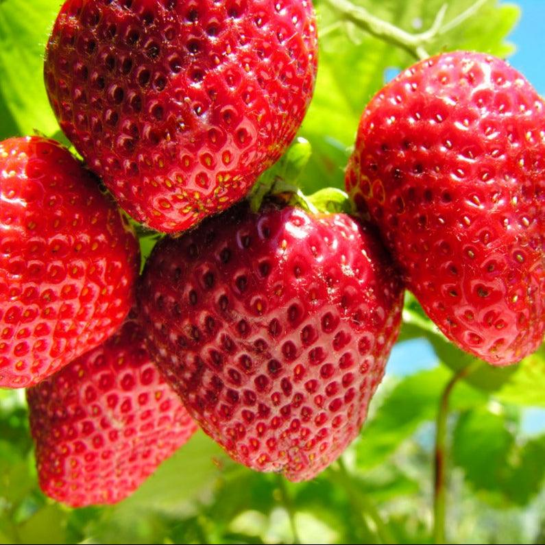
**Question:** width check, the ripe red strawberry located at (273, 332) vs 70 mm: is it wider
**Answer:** No

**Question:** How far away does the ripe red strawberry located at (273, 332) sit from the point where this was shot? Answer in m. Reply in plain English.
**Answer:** In this image, the depth of the ripe red strawberry located at (273, 332) is roughly 0.156 m.

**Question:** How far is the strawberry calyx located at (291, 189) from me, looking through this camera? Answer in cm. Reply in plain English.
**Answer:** The strawberry calyx located at (291, 189) sits 16.4 cm from the camera.

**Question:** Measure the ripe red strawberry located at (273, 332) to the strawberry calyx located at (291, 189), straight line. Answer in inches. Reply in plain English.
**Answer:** In the real scene, the ripe red strawberry located at (273, 332) and the strawberry calyx located at (291, 189) are separated by 0.9 in, point to point.

